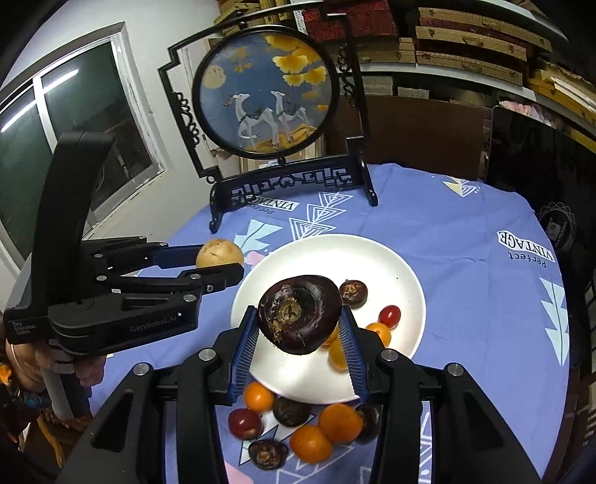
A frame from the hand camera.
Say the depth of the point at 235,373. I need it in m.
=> about 0.072 m
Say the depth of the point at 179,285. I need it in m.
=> about 0.118 m
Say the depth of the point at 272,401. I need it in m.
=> about 0.216 m
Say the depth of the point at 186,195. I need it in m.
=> about 1.293 m
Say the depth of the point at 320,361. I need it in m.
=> about 0.254 m
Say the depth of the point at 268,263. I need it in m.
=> about 0.355 m
